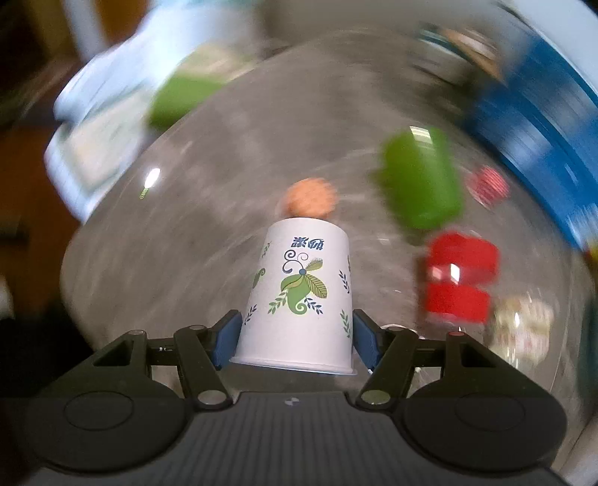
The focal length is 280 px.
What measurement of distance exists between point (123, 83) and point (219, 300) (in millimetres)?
950

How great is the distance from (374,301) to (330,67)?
0.326m

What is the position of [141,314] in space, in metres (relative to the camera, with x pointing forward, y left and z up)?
(0.196, 0.125, -0.053)

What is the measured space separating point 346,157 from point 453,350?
0.235 meters

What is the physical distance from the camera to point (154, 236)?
220 mm

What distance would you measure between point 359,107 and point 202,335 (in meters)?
0.315

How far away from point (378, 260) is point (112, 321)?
234 millimetres

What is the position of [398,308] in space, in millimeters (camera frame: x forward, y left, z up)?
(222, -87, -50)

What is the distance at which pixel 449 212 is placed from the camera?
0.672 ft

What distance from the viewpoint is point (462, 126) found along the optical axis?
0.329m

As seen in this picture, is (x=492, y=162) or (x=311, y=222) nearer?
(x=311, y=222)

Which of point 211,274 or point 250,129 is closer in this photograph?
point 211,274

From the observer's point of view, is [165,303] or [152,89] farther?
[152,89]

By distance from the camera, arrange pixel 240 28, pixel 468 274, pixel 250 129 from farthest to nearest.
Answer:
pixel 240 28
pixel 250 129
pixel 468 274

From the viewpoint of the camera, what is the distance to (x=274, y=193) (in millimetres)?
248

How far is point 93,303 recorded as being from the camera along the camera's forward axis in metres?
0.193

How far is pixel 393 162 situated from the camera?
8.98 inches

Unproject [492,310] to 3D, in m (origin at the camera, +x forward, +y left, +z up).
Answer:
(0.229, -0.202, -0.064)

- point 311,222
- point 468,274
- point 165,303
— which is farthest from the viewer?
point 165,303

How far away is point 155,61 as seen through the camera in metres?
0.711

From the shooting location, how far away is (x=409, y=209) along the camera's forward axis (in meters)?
0.234

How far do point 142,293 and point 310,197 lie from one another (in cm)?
15.9

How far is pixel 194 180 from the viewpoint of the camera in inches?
9.63
